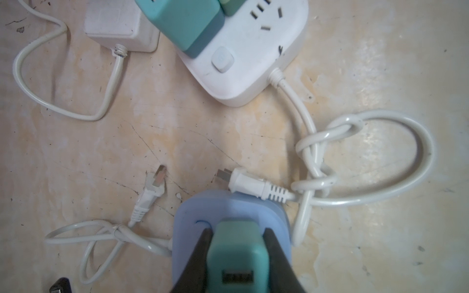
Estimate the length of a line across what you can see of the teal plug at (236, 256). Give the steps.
Real size ≈ 2.6 cm
Opposite edges: (207, 256), (268, 256)
Size in the image = 268 - 207 = 61 px
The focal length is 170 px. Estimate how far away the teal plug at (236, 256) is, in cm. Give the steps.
Distance from the camera = focal length · real size / size in the image = 170 · 2.6 / 61 = 7.2 cm
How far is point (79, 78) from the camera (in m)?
0.227
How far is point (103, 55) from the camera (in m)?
0.214
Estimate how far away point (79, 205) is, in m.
0.222
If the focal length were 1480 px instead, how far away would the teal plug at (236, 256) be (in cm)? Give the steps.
Distance from the camera = focal length · real size / size in the image = 1480 · 2.6 / 61 = 63.1 cm
